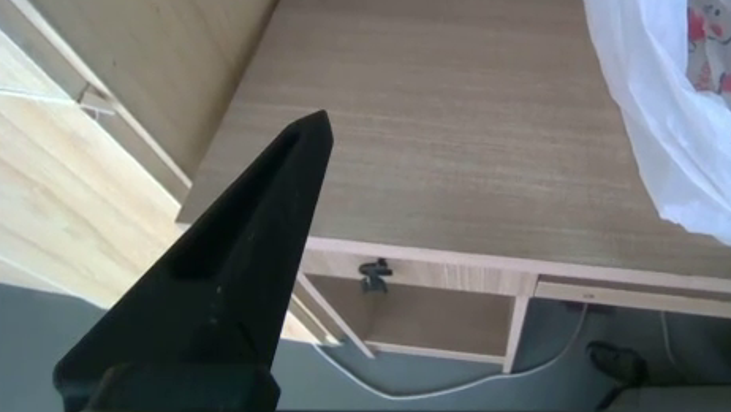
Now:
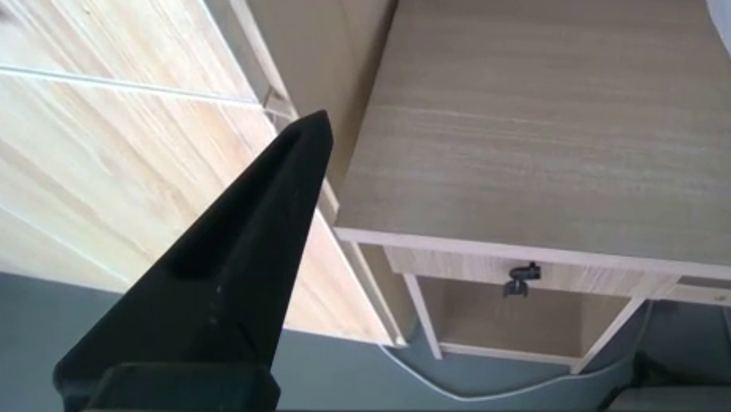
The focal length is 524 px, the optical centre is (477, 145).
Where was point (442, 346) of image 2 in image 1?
[369, 344]
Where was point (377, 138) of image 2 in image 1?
[234, 135]
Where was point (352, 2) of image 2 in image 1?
[207, 0]
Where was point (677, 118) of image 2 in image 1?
[539, 114]
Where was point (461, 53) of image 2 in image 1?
[333, 50]
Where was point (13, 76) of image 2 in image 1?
out of view
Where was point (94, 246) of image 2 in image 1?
[2, 244]
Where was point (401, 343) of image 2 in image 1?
[333, 341]
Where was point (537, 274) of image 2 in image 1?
[388, 271]
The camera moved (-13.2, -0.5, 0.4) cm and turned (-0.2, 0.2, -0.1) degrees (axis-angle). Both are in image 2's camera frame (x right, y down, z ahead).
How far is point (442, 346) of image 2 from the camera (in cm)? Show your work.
In image 1: (369, 344)
Lens distortion: small
With the camera's turn undone = (369, 344) rotated by (0.2, -0.2, 0.1) degrees = (367, 342)
Disparity in x = 367 − 442 = -75 px
Pixels from centre = 367 − 477 = -110 px
Depth = (focal length × move right − pixels from centre × move ahead) / disparity = (524 × (-13.2) − (-110) × 0.4) / (-75) = (-6916.8 − (-44)) / (-75) = -6872.8 / (-75) = 91.6 cm
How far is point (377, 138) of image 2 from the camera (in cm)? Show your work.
In image 1: (234, 135)
Lens distortion: small
With the camera's turn undone = (234, 135) rotated by (0.2, -0.2, 0.1) degrees = (232, 133)
Disparity in x = 232 − 377 = -145 px
Pixels from centre = 232 − 477 = -245 px
Depth = (focal length × move right − pixels from centre × move ahead) / disparity = (524 × (-13.2) − (-245) × 0.4) / (-145) = (-6916.8 − (-98)) / (-145) = -6818.8 / (-145) = 47.0 cm
